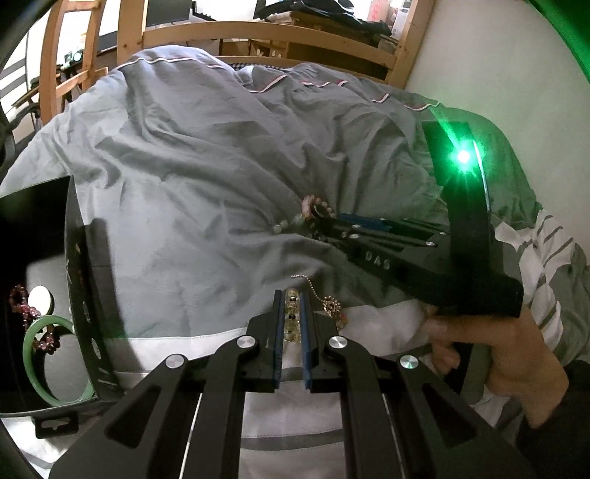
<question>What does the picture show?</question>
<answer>Black gripper jaws point at jewellery on a bed while a hand holds another black gripper device with a glowing green light.</answer>
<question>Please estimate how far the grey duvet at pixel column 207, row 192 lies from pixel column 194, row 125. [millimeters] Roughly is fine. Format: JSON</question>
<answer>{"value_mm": 103}</answer>
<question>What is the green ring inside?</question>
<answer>The green ring is inside the black box on the left.</answer>
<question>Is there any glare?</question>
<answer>Yes, a bright green light glares on the upper right of the image.</answer>
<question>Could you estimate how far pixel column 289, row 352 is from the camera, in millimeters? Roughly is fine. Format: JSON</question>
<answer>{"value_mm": 140}</answer>
